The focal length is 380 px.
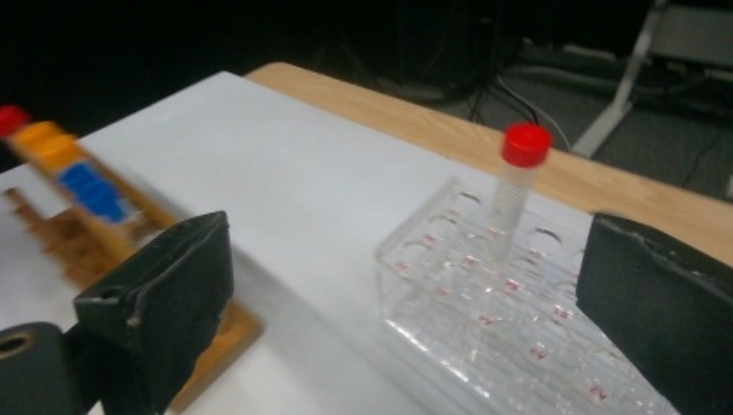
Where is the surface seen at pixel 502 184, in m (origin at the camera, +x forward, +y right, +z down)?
(0.189, 0.069, -0.011)

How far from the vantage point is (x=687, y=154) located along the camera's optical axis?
1258mm

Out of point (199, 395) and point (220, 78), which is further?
point (220, 78)

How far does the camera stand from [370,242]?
302mm

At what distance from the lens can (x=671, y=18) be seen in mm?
1203

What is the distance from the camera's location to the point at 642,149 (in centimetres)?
130.0

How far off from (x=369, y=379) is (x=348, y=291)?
6.5 centimetres

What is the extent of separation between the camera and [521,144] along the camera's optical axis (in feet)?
0.55

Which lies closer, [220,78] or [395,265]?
[395,265]

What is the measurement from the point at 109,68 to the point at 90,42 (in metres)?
0.07

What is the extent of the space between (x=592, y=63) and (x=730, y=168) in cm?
83.6

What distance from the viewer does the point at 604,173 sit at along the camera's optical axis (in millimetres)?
363

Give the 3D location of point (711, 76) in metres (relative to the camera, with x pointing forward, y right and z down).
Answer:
(1.539, 1.422, -0.535)

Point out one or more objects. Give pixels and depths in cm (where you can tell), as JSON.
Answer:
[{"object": "clear plastic rack", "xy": [502, 338]}, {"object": "single red-capped tube", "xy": [517, 182], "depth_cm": 18.1}]

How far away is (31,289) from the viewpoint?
301 mm

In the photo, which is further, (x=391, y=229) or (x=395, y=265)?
(x=391, y=229)

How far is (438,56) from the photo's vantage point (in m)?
1.47

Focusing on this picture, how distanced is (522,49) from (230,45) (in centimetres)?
149.2
